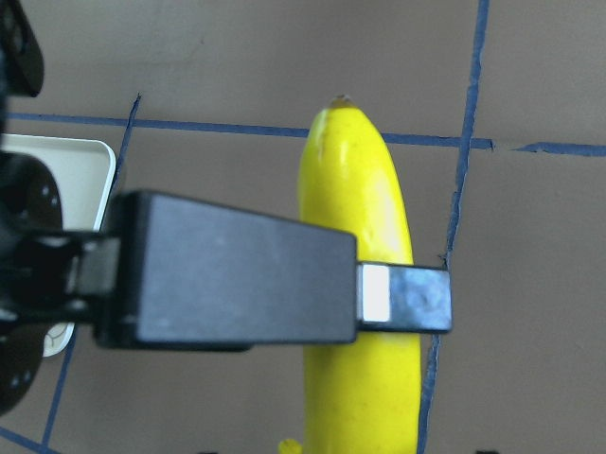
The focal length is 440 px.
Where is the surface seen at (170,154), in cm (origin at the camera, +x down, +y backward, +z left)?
(-8.4, -51.8, 15.8)

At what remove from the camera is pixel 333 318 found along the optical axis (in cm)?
9.6

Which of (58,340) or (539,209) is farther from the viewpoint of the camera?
(58,340)

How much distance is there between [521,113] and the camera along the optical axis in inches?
15.59

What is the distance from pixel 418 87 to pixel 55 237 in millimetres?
410

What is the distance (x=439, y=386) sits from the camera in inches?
14.67

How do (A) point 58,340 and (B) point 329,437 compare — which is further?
(A) point 58,340

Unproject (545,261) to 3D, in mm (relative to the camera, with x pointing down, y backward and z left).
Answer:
(30, -365, -202)

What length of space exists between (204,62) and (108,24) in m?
0.182

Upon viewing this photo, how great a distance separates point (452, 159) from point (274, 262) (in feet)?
1.179

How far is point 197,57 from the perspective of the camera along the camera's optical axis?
53.5cm

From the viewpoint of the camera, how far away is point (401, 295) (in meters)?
0.122

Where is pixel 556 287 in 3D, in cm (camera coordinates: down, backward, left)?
(5.1, -35.9, -20.7)

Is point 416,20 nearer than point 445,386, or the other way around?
point 445,386

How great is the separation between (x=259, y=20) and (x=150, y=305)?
515 millimetres

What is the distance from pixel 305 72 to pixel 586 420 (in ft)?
1.348

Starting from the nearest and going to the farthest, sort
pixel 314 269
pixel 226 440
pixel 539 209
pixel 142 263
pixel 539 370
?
pixel 142 263
pixel 314 269
pixel 539 370
pixel 539 209
pixel 226 440

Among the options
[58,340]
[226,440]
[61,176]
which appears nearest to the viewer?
[226,440]

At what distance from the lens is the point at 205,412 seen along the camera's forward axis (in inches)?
17.21

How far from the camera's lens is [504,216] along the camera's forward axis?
0.383 meters

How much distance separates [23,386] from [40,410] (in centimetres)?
50.3

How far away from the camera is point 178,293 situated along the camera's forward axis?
0.071 m

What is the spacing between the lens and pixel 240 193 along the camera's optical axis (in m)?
0.476
